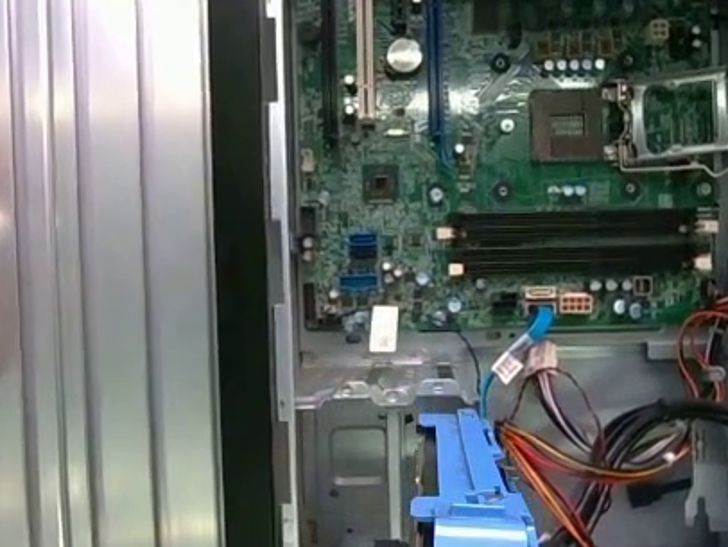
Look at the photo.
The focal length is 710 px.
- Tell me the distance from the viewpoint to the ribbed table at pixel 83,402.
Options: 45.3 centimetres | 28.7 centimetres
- 45.3 centimetres
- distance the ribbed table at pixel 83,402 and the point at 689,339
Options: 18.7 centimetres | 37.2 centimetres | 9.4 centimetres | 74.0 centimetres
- 37.2 centimetres
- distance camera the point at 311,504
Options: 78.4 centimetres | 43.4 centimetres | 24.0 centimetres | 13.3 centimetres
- 43.4 centimetres
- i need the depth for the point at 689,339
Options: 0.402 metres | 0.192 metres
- 0.402 metres
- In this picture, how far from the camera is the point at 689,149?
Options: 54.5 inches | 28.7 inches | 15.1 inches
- 15.1 inches
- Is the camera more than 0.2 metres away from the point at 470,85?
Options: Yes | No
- Yes
